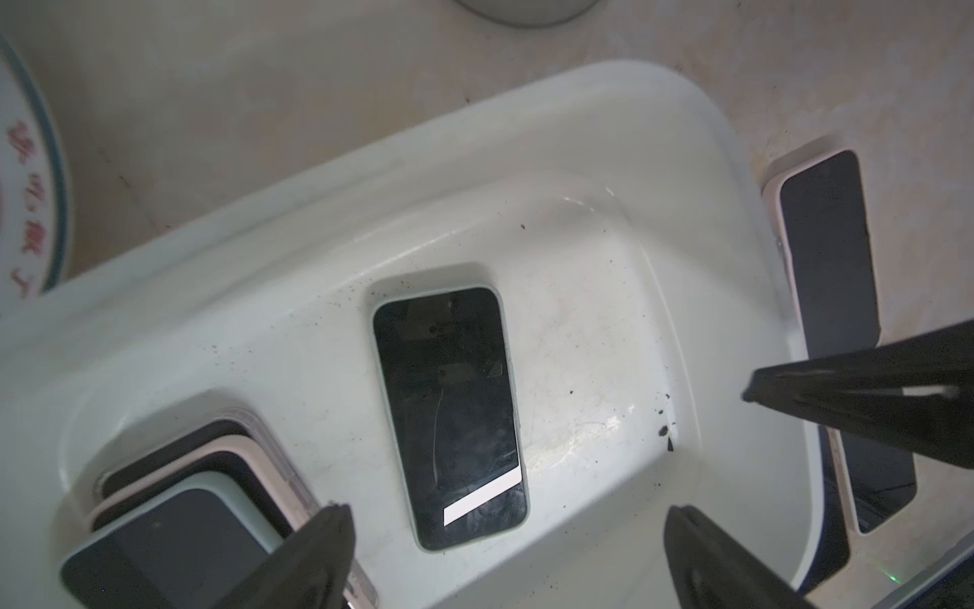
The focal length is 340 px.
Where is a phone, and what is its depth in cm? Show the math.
Position in the image: (444, 362)
Edges: (432, 294), (475, 538)
Size in the image = √((475 − 432)² + (538 − 294)²) = 248 px
Real size ≈ 14.8 cm
Distance from the camera = focal length × real size / size in the image = 340 × 14.8 / 248 = 20.3 cm
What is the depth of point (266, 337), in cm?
17.7
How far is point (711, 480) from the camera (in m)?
0.237
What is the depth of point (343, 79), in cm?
16.9
